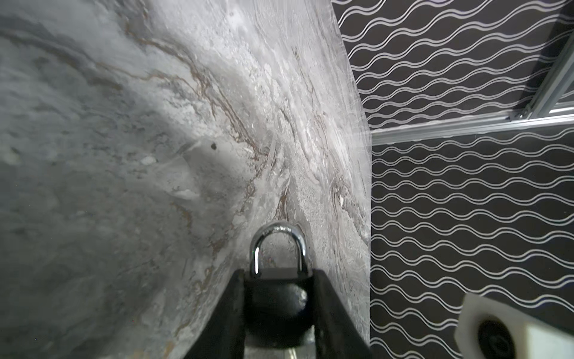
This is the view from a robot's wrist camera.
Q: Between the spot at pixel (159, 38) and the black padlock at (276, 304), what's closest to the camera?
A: The black padlock at (276, 304) is in front.
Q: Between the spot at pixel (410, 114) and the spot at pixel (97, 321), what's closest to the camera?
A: The spot at pixel (97, 321) is in front.
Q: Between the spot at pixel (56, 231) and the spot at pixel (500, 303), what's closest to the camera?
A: The spot at pixel (56, 231) is in front.
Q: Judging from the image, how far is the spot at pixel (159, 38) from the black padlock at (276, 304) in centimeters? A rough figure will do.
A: About 13 centimetres.
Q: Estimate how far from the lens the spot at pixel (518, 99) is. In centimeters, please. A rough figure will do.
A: The spot at pixel (518, 99) sits about 52 centimetres away.
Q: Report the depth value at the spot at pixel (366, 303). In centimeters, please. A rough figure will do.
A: Roughly 48 centimetres from the viewpoint.
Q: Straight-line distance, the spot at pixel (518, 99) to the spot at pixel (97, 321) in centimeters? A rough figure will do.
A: roughly 85 centimetres
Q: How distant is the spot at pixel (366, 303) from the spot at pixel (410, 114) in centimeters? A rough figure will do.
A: approx 53 centimetres
